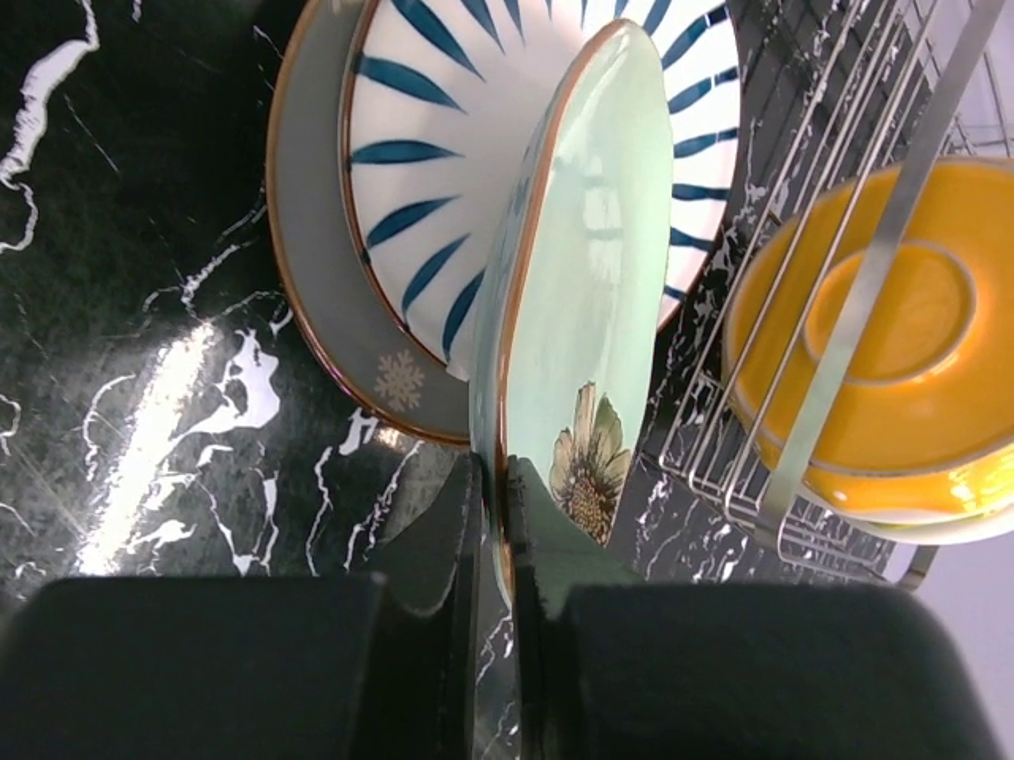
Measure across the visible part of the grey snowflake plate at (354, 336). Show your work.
Actual size ≈ 13.9 cm
Edge pixels: (292, 37), (401, 429)
Size in pixels = √((401 − 292)² + (429 − 37)²) = 407 px
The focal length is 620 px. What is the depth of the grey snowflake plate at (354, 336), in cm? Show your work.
Distance from the camera = focal length × actual size / size in pixels = 620 × 13.9 / 407 = 21.2 cm
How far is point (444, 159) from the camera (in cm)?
23.0
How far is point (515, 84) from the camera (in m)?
0.237
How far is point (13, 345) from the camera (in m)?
0.191
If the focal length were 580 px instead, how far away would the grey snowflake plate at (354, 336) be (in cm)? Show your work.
Distance from the camera = focal length × actual size / size in pixels = 580 × 13.9 / 407 = 19.8 cm
